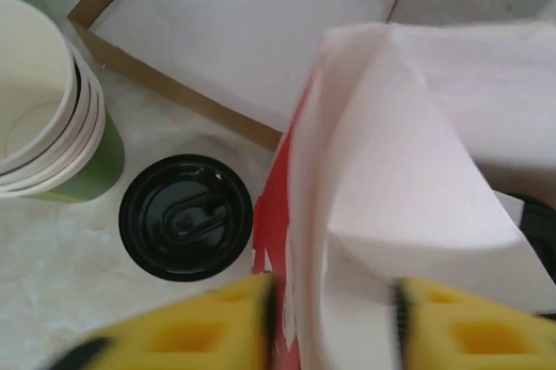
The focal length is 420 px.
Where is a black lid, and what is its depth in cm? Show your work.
Location: (186, 213)
Opposite edges: (185, 155), (185, 280)
Apparent size = 280 - 155 = 125 px
Physical size ≈ 9.0 cm
Distance from the camera = focal length * physical size / apparent size = 420 * 9.0 / 125 = 30.2 cm
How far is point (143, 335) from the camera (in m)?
0.065
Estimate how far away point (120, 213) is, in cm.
28.4
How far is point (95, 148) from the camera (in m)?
0.238
